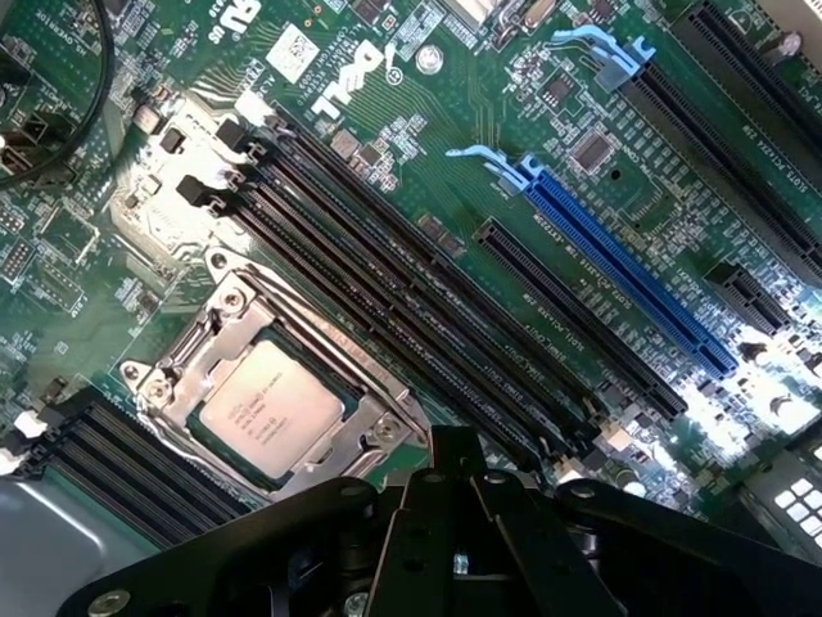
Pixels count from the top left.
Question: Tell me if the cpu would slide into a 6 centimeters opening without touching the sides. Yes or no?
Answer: Yes

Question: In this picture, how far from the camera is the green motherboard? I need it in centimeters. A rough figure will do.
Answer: Around 15 centimeters

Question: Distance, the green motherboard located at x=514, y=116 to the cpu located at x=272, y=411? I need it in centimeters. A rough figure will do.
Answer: Around 13 centimeters

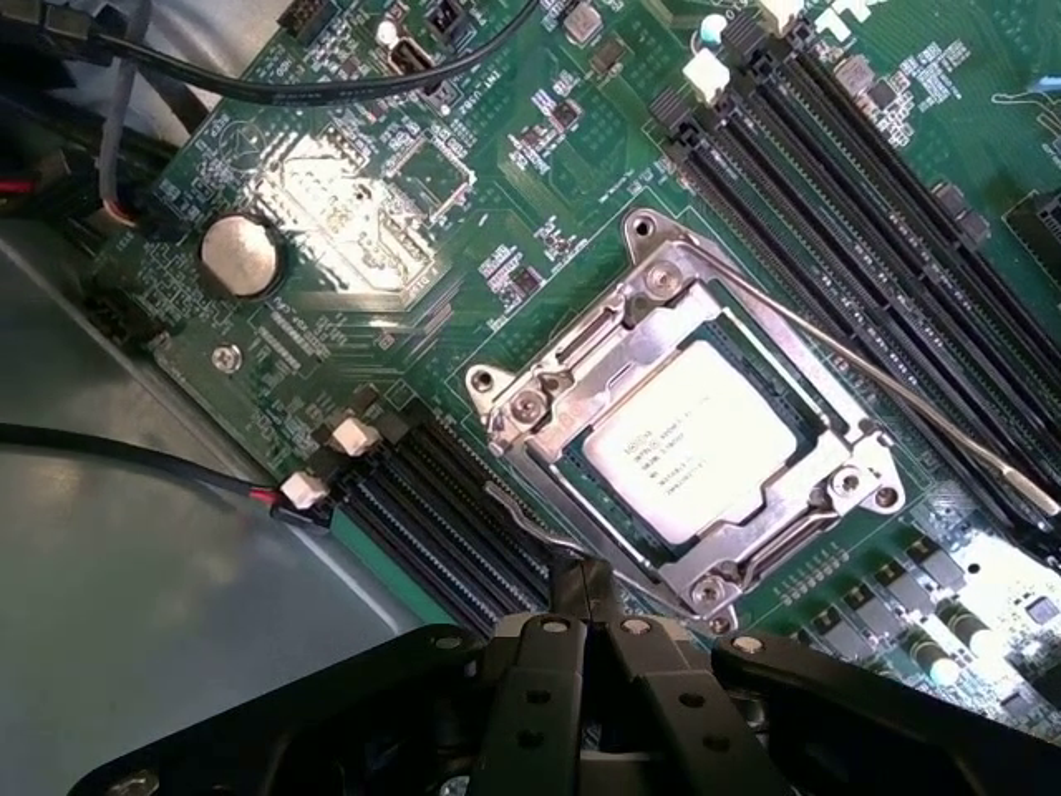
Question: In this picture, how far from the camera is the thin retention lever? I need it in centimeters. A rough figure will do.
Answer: Around 16 centimeters

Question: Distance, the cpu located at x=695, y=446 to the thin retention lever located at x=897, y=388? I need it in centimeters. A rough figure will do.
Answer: Around 5 centimeters

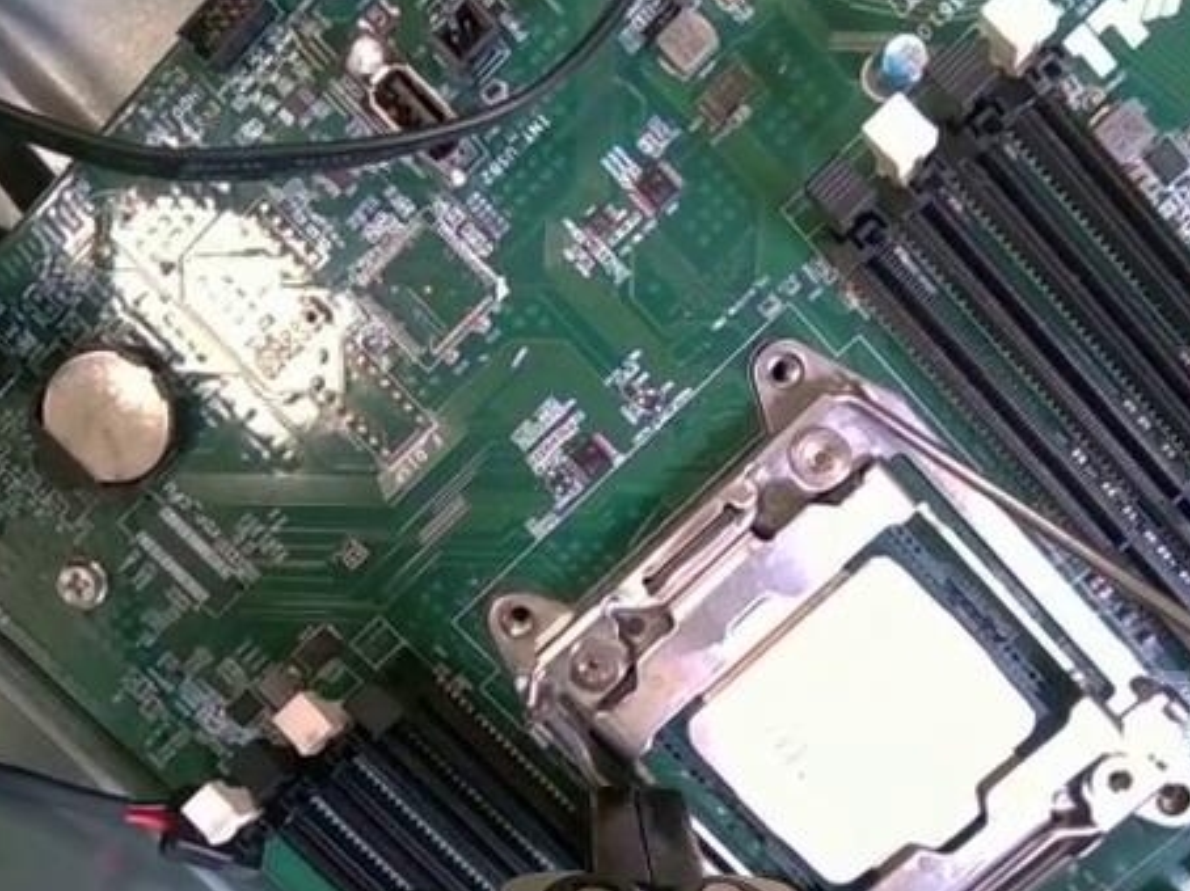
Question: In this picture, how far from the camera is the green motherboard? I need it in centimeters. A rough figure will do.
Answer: Around 16 centimeters

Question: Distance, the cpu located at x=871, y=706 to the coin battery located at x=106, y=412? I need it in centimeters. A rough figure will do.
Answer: Around 12 centimeters

